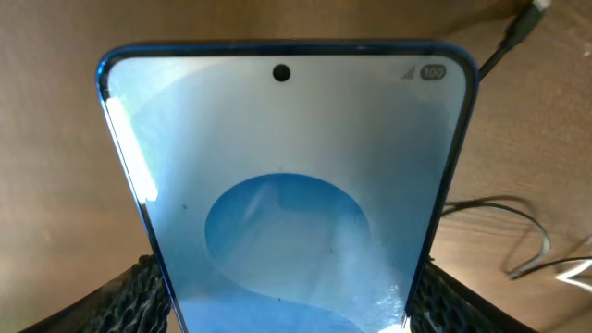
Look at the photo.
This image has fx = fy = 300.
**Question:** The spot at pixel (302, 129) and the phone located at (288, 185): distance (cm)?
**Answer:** Around 1.5 cm.

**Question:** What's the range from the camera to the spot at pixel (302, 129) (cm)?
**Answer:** Around 6.3 cm.

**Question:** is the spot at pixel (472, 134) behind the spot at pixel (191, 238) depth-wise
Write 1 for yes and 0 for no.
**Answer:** 1

